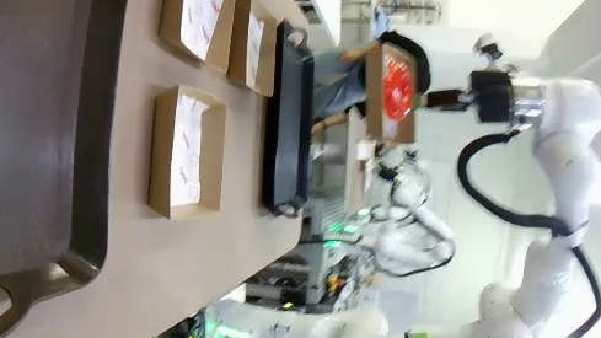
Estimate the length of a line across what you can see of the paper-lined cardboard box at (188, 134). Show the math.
Actual size: about 15.7 cm
Endpoints: (183, 218), (191, 87)
Size in the image = sqrt((191 - 183)^2 + (218 - 87)^2) = 131 px
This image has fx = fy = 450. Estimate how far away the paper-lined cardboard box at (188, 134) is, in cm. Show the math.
Depth = focal length * actual size / size in the image = 450 * 15.7 / 131 = 53.9 cm
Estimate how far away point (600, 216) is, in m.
2.540
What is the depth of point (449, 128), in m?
4.496
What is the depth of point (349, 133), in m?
2.463
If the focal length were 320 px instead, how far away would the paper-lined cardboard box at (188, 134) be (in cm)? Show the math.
Depth = focal length * actual size / size in the image = 320 * 15.7 / 131 = 38.4 cm
